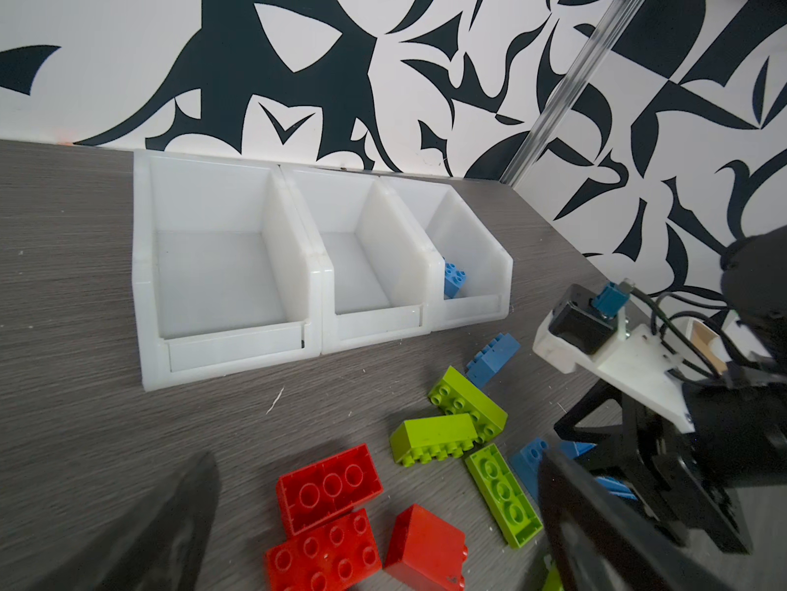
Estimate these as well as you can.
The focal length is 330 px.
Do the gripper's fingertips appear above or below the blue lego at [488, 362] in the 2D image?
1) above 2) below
2
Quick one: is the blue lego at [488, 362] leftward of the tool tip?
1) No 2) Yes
1
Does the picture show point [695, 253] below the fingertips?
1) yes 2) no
2
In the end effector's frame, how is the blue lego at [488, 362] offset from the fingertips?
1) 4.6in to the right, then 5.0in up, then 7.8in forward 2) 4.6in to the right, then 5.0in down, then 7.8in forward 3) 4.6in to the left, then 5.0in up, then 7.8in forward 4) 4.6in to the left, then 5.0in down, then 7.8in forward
2
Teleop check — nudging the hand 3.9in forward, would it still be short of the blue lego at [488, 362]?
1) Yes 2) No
1
